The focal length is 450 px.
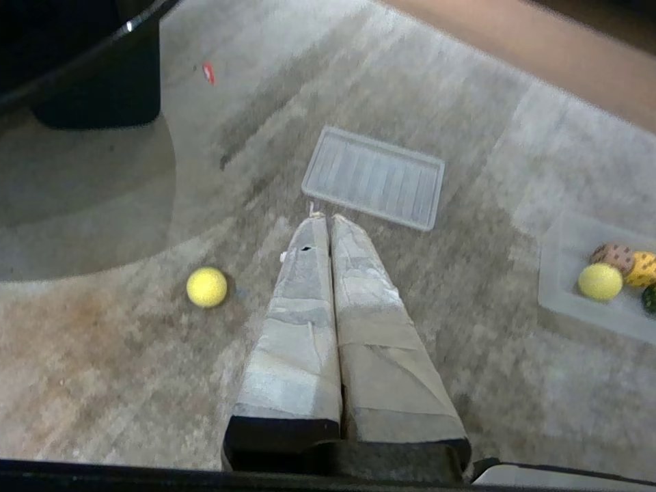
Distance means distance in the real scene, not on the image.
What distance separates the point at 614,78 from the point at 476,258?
29.36 inches

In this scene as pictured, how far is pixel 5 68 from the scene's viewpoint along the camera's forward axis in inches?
14.52

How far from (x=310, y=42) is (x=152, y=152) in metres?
0.51

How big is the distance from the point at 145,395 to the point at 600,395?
75.5cm

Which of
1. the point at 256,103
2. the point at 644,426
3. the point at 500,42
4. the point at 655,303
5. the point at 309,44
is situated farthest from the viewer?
the point at 500,42

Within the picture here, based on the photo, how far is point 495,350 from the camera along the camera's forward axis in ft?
2.62

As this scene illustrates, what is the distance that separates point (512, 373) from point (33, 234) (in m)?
0.88

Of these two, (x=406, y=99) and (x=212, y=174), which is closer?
(x=212, y=174)

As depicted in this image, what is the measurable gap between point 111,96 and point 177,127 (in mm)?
144

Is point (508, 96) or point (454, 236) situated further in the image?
point (508, 96)

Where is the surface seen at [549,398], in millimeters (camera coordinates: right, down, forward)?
(369, 256, 774)

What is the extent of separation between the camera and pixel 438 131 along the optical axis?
1.04 m

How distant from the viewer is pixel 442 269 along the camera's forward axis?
2.825 feet

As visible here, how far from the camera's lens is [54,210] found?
2.573 ft

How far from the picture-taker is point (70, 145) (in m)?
0.86

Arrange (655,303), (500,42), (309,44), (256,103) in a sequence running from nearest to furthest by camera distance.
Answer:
(655,303)
(256,103)
(309,44)
(500,42)

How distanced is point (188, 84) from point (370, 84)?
431mm

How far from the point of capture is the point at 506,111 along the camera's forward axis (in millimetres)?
1113

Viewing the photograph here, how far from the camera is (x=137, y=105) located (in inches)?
34.38

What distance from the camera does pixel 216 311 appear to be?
0.74 meters

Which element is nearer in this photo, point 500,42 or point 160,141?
point 160,141

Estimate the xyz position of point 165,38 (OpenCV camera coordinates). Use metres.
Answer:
(-0.399, -0.506, 1.053)

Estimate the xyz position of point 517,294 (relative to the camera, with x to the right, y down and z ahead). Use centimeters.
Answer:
(35.1, 9.1, 86.3)
